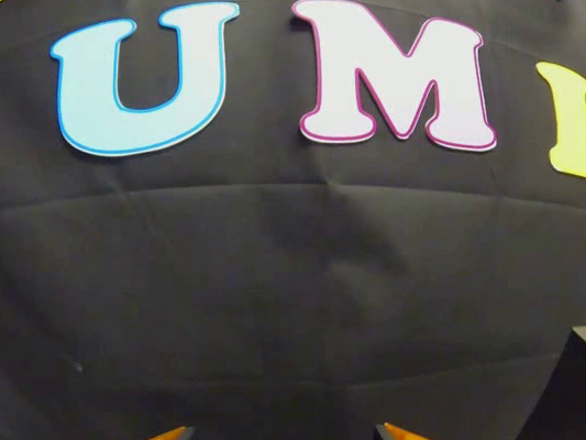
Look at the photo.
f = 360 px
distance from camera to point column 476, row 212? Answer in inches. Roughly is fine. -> Approximately 22 in
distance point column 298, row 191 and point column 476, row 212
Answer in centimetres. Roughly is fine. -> Approximately 31 cm
